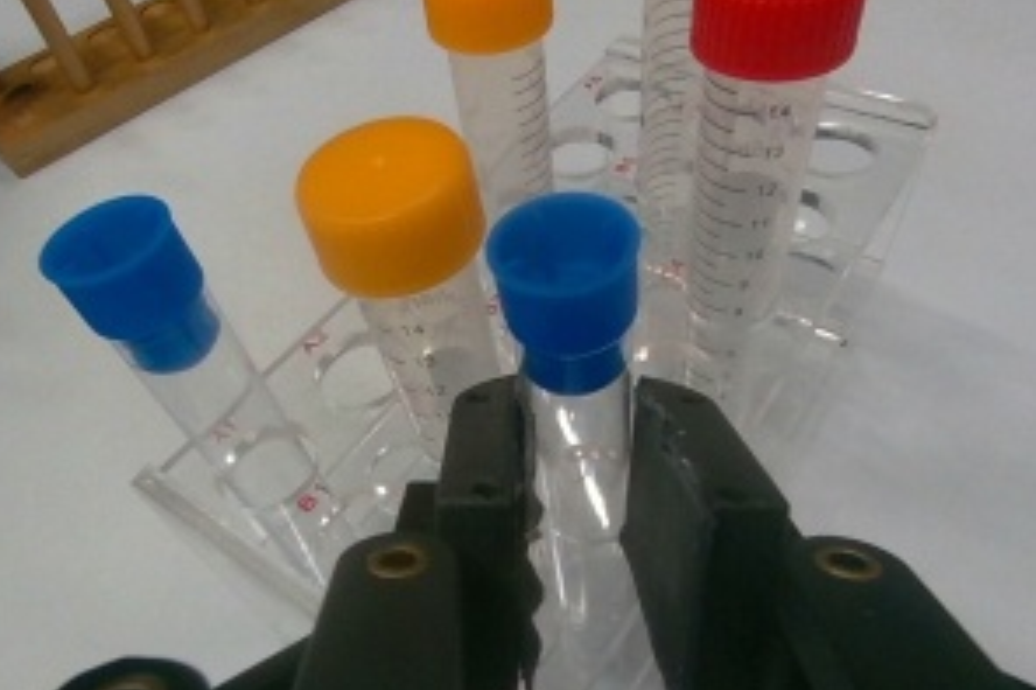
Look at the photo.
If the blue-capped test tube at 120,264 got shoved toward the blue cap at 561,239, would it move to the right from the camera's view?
yes
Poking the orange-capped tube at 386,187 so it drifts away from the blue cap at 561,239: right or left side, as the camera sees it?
right
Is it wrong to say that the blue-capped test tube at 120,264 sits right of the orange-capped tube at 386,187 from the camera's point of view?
yes
